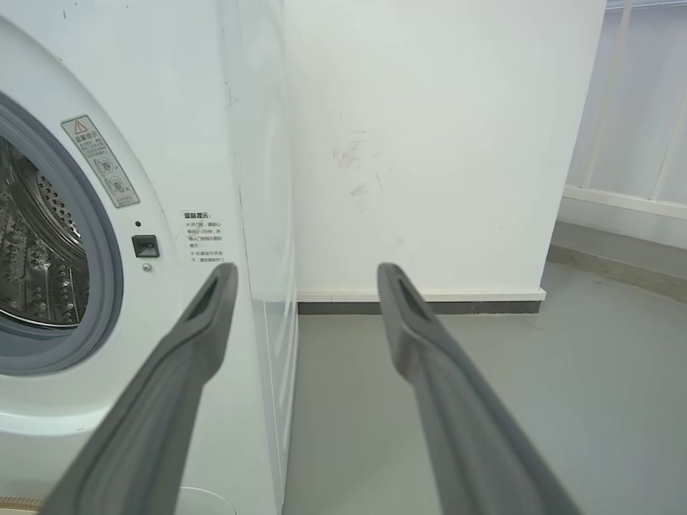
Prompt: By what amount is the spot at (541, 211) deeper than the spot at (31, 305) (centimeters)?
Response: 36.7cm.

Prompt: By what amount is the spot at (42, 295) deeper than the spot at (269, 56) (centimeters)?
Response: 16.9cm.

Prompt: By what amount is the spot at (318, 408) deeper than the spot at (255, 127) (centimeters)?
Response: 39.6cm.

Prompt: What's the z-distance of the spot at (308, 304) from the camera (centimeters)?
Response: 104.7cm.

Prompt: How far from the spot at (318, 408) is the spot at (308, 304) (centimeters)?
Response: 35.5cm.

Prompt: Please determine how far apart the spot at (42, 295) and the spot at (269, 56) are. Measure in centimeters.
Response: 61.0cm.

